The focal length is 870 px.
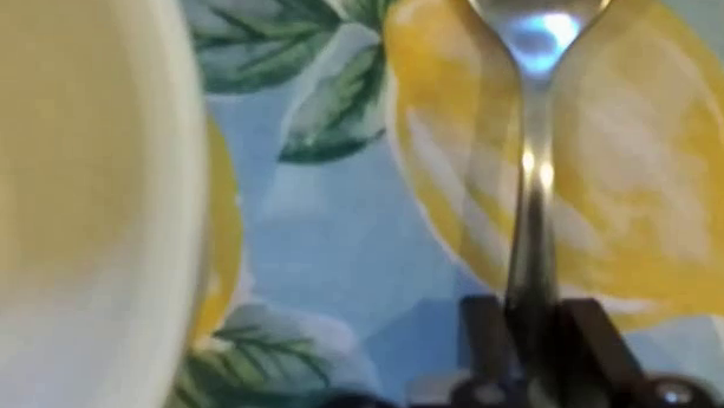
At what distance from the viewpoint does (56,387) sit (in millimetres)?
163

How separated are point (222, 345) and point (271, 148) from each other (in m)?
0.040

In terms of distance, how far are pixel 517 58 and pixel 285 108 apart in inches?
1.80

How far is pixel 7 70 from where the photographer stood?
0.151 m

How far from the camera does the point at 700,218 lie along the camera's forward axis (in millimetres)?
178

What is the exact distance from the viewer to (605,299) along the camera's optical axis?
0.177 metres

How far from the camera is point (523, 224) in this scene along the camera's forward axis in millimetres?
169

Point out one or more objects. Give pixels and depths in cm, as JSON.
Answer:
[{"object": "spoon", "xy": [537, 33], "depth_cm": 16.8}]

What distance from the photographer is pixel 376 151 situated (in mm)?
169

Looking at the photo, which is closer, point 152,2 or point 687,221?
point 152,2

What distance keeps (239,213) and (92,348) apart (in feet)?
0.120

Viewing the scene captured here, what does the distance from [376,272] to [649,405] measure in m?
0.072

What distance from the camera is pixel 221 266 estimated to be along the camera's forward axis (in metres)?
0.168

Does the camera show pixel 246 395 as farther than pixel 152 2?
Yes

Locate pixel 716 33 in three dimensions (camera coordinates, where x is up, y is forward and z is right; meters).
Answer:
(0.035, 0.174, 0.072)

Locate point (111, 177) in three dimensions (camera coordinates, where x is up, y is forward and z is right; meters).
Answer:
(0.005, 0.157, -0.045)

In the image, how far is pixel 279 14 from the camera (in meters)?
0.164
